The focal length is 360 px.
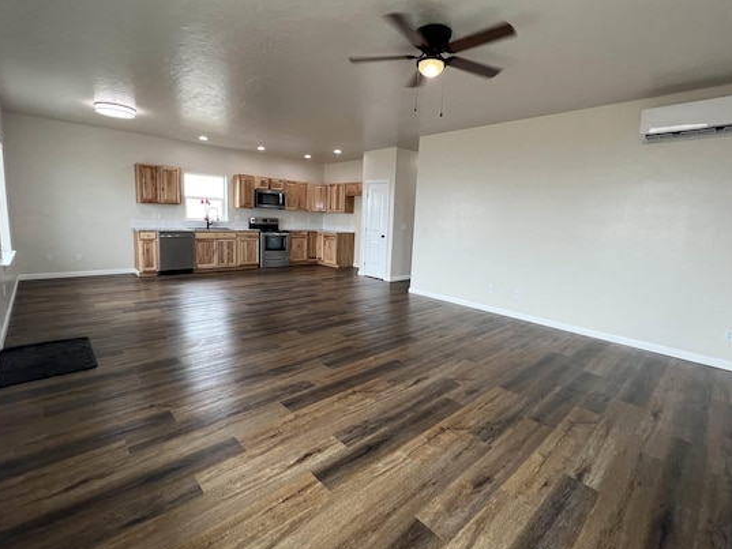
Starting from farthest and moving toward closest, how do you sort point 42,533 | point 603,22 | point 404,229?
point 404,229 > point 603,22 > point 42,533

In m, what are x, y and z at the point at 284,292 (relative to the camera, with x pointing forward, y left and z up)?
(6.23, 1.38, -0.28)

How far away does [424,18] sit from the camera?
2.48 metres

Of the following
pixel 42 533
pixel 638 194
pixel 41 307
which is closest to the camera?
pixel 42 533

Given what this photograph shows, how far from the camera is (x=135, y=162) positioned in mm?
7011

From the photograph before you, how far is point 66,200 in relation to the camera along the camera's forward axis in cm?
647

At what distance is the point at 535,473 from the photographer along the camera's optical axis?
80.4 inches

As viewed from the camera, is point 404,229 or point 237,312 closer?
point 237,312

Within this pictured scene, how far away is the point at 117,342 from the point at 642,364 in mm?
5252

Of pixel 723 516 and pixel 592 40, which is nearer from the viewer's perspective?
pixel 723 516

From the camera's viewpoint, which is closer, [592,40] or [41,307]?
[592,40]

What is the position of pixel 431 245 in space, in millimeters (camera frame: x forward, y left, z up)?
(6137, -1127, 503)

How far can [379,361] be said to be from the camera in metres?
3.44

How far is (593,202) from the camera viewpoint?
426 centimetres

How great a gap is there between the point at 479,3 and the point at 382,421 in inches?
112

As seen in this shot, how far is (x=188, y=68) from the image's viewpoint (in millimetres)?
3578

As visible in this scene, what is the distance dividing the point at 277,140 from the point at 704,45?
617 centimetres

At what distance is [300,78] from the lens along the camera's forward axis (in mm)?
3674

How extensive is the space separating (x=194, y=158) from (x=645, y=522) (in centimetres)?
861

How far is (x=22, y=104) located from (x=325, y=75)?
191 inches

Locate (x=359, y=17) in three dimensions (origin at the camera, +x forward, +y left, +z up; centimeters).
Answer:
(249, 4, 183)

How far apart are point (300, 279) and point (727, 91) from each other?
6.54 meters

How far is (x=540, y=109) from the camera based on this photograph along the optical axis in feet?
14.1
